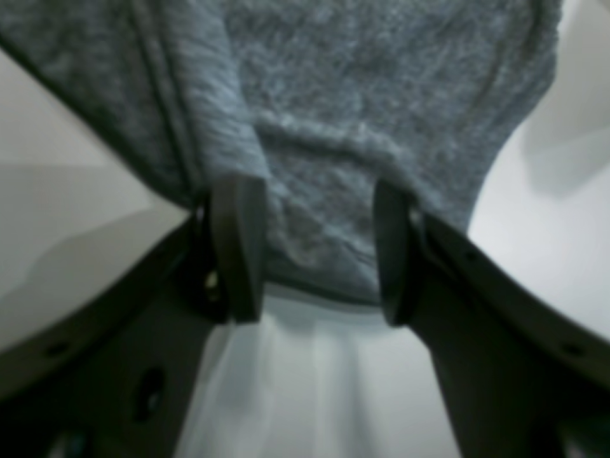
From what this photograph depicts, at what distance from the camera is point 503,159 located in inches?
8.11

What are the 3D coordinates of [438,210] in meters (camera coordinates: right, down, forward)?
(0.070, -0.010, 0.180)

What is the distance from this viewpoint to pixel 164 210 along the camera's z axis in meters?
0.135

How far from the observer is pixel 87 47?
0.120 meters

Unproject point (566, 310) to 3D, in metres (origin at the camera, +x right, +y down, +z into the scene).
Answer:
(0.181, 0.056, 0.232)

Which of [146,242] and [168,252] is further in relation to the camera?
[146,242]

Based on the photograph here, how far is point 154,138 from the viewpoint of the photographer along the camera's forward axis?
0.129 m

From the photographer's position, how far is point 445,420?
189 millimetres

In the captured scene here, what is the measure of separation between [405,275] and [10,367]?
79mm

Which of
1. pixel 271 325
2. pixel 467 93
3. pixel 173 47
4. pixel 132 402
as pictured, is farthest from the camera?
pixel 467 93

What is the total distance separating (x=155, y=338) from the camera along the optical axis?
0.071m

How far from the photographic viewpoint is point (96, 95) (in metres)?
0.122

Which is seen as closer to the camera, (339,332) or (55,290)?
(55,290)

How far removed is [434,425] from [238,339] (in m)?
0.121

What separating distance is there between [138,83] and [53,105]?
0.029m

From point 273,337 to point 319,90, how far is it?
110 mm

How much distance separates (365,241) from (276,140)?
0.198ft

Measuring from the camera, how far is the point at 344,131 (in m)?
0.154

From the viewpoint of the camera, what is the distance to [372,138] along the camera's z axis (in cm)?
16.1

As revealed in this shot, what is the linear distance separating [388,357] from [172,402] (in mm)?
121

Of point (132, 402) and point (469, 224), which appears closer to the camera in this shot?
point (132, 402)

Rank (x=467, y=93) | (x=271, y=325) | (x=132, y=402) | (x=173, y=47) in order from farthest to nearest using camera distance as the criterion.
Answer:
(x=467, y=93) → (x=271, y=325) → (x=173, y=47) → (x=132, y=402)

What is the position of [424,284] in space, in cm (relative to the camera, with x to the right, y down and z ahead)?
(3.0, 1.4, 8.6)
